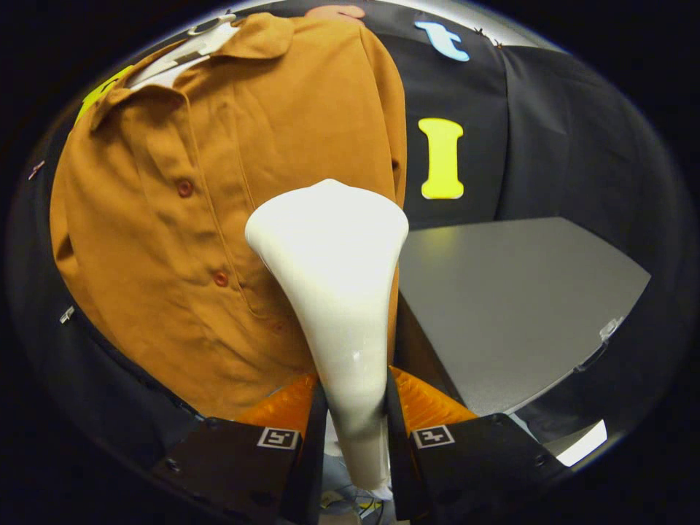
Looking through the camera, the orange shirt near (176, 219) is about 160 millimeters away.
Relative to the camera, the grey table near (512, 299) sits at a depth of 212 millimeters.
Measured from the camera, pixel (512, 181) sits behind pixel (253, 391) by 489 millimeters.
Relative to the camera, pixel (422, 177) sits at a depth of 689 millimeters.
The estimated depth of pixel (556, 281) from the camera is 222 millimeters.
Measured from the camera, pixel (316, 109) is 153 millimeters away.
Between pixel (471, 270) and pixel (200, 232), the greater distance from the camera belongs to pixel (471, 270).
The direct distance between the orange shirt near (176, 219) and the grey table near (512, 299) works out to 336 millimeters.
